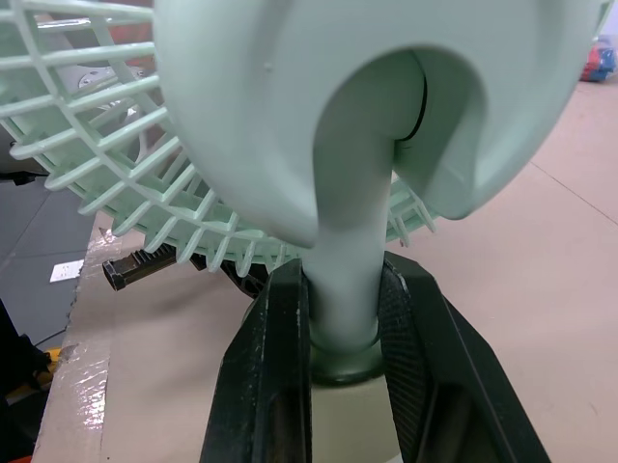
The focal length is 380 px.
**Question:** Which has the larger distance to the camera, the point at (49, 430) or the point at (14, 58)?
**Answer:** point at (49, 430)

**Question:** Quick one: the point at (484, 164) nearer the lens than the point at (174, 365)?
**Answer:** yes

**Question:** Distance of the point at (442, 192) from the lens in centimetres? Leave out the unit.
**Answer:** 6

